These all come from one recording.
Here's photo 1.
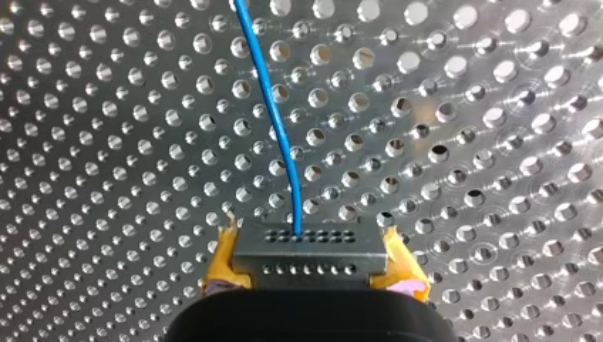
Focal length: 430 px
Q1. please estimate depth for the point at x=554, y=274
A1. 21.4 centimetres.

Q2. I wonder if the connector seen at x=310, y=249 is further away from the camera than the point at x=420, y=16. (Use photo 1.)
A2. Nope.

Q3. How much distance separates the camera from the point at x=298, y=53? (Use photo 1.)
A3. 20.2 centimetres.

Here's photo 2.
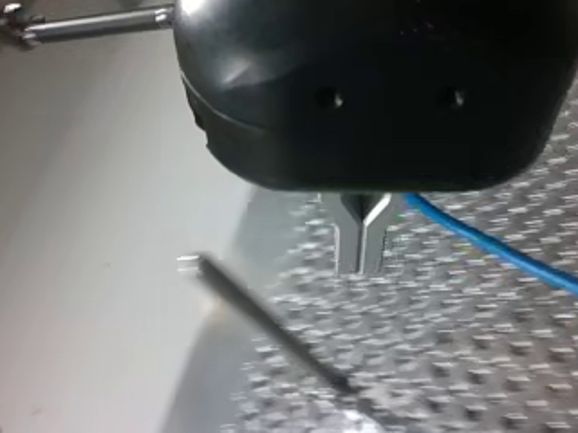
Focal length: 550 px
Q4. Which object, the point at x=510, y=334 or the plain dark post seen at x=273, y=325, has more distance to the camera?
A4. The point at x=510, y=334.

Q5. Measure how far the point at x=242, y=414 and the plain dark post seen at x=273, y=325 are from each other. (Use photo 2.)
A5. 11.7 centimetres.

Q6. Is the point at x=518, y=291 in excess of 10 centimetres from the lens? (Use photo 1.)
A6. Yep.

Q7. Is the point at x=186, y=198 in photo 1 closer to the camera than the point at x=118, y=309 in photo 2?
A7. Yep.

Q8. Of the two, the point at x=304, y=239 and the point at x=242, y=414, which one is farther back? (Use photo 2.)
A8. The point at x=304, y=239.

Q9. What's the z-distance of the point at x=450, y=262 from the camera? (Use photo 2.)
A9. 34.0 centimetres.

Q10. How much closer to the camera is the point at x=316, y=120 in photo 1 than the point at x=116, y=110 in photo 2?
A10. 40.7 centimetres.

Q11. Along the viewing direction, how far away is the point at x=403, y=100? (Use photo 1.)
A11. 19.8 centimetres.

